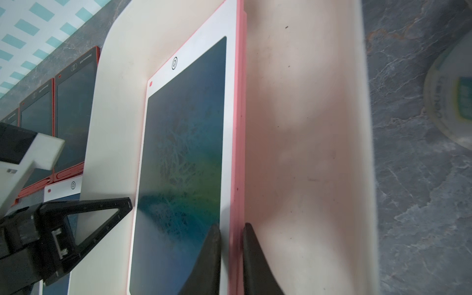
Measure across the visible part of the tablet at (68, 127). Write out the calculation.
Actual span ≈ 23.3 cm
Opposite edges: (61, 179), (78, 58)
Span in the image = √((78 − 61)² + (179 − 58)²) = 122 px
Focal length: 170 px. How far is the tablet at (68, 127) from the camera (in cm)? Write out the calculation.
Distance = focal length × actual span / span in the image = 170 × 23.3 / 122 = 32.5 cm
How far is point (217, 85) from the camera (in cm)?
12.0
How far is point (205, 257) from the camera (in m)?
0.069
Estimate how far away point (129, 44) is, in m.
0.189
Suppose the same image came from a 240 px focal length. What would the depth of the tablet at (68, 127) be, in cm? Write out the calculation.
Distance = focal length × actual span / span in the image = 240 × 23.3 / 122 = 45.8 cm
